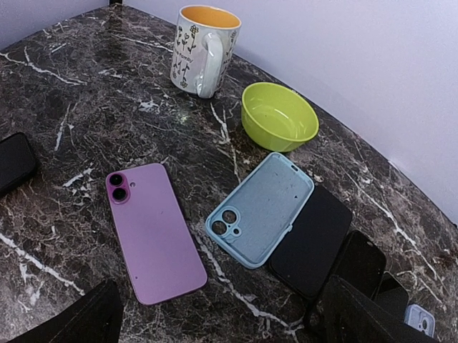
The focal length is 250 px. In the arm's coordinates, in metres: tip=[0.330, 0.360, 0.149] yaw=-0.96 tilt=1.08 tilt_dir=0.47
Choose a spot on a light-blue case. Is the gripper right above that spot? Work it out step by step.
Light-blue case: pixel (266, 203)
Spot straight below the gripper: (185, 310)
Gap right in the image ≈ 0.087 m
Gap up in the image ≈ 0.122 m
Image right, in the arm's axes = (cos(yaw), sin(yaw)) = (cos(-0.96), sin(-0.96)) = (0.574, -0.819)
Image up, in the arm's axes = (-sin(yaw), cos(yaw)) = (0.819, 0.574)
Move = gap right × image right + gap up × image up = 0.087 × (0.574, -0.819) + 0.122 × (0.819, 0.574) = (0.150, -0.001) m
Target = tip + move = (0.330, 0.360) + (0.150, -0.001) = (0.480, 0.359) m
Distance to move = √(0.150² + (-0.001)²) = 0.150 m
Lined up (within 0.02 m)? 0.150 ≥ 0.02, so no
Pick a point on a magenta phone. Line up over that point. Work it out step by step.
Magenta phone: pixel (166, 269)
Spot straight below the gripper: (185, 310)
Gap right in the image ≈ -0.021 m
Gap up in the image ≈ 0.037 m
Image right, in the arm's axes = (cos(yaw), sin(yaw)) = (cos(-0.96), sin(-0.96)) = (0.574, -0.819)
Image up, in the arm's axes = (-sin(yaw), cos(yaw)) = (0.819, 0.574)
Move = gap right × image right + gap up × image up = -0.021 × (0.574, -0.819) + 0.037 × (0.819, 0.574) = (0.018, 0.038) m
Target = tip + move = (0.330, 0.360) + (0.018, 0.038) = (0.348, 0.398) m
Distance to move = √(0.018² + 0.038²) = 0.042 m
Lined up to begin with (within 0.02 m)? 0.042 ≥ 0.02, so no
